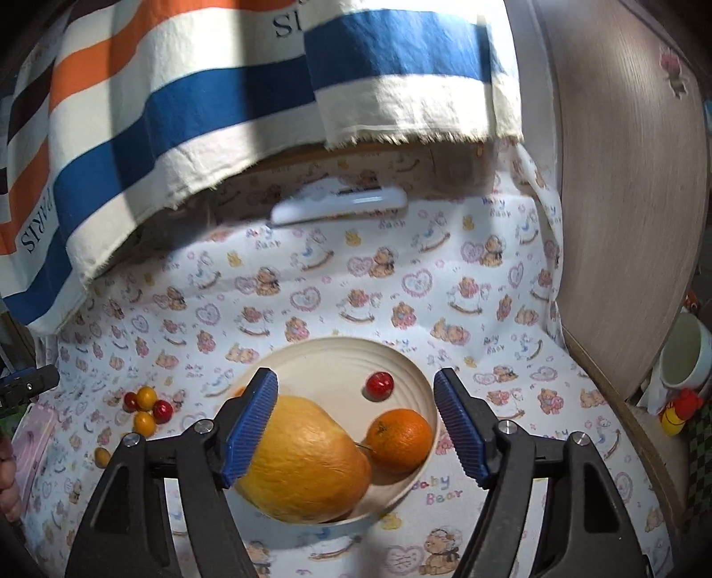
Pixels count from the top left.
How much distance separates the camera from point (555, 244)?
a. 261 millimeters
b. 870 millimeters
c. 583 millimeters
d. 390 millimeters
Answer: a. 261 millimeters
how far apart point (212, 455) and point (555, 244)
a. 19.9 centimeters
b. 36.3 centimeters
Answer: b. 36.3 centimeters
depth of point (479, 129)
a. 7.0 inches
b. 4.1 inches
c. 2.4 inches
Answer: a. 7.0 inches
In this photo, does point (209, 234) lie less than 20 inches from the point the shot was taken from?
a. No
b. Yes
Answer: b. Yes
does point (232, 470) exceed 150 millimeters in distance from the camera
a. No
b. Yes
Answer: a. No
